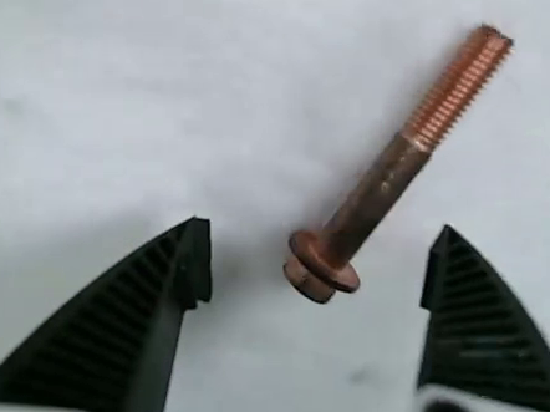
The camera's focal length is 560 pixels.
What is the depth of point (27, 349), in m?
0.090
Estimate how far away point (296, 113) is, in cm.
13.6
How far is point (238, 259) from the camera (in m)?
0.153
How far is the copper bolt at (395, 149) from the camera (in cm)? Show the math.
True size ≈ 7.6 cm
Endpoints: (303, 294), (475, 27)
Apparent size = √((475 − 303)² + (294 − 27)²) = 318 px
Depth = focal length × true size ÷ apparent size = 560 × 7.6 ÷ 318 = 13.4 cm
